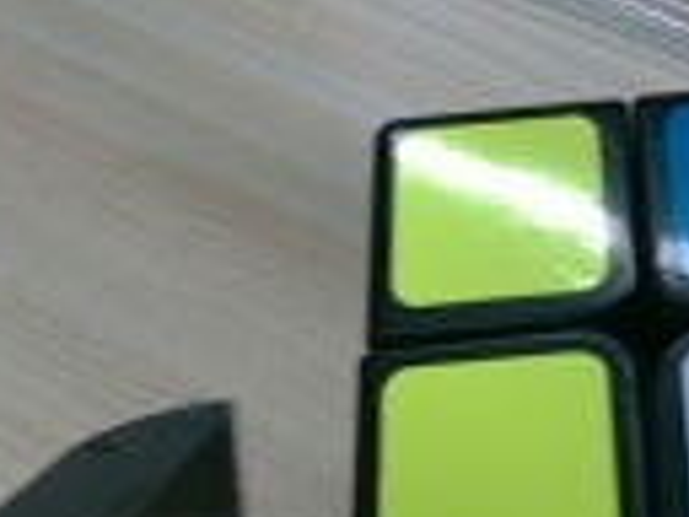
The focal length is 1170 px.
Question: Can you tell how far the surface at (325, 433) is from the camera in mm? Reply in plain English.
Answer: I'd say 139 millimeters.

Question: Is the surface at (540, 61) out past 90 millimeters from the camera? (yes/no)
Answer: yes

Question: What depth would a depth sensor at the camera report for the surface at (384, 142) in mm? Reply in plain English.
Answer: I'd say 81 millimeters.

Question: What is the depth value of the surface at (266, 8) in mm? Reply in plain English.
Answer: Approximately 177 millimeters.

